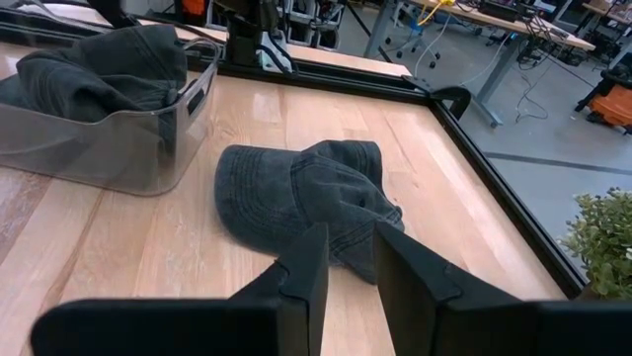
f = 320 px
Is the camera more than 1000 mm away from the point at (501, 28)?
Yep

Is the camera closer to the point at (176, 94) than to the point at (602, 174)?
Yep

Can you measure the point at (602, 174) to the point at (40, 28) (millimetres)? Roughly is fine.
About 3350 mm

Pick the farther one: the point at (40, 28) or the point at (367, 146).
The point at (40, 28)

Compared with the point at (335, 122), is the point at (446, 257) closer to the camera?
Yep

